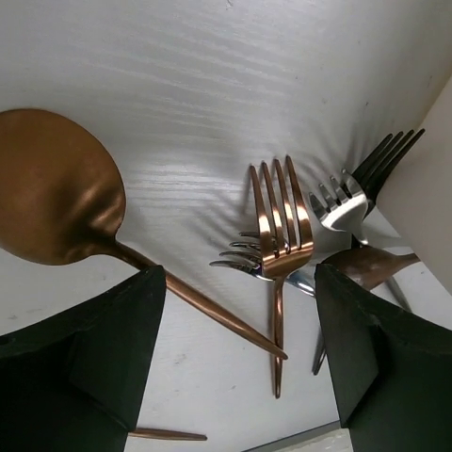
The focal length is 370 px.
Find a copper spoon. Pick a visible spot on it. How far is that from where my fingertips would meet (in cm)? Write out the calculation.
Where the fingertips would meet: pixel (236, 271), depth ≈ 14.9 cm
Copper spoon: pixel (40, 184), depth ≈ 11.5 cm
Ahead = object depth - fingertip depth = 11.5 - 14.9 = -3.4 cm
Right of the fingertips ≈ -6.1 cm
Down from the fingertips ≈ -3.1 cm
Straight-line distance = sqrt(ahead^2 + right^2 + down^2) = sqrt((-3.4)^2 + (-6.1)^2 + (-3.1)^2) = 7.6 cm
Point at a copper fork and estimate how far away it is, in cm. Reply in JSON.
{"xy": [284, 253], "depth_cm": 17.3}
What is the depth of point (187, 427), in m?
0.27
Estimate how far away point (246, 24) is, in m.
0.12
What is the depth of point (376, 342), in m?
0.08
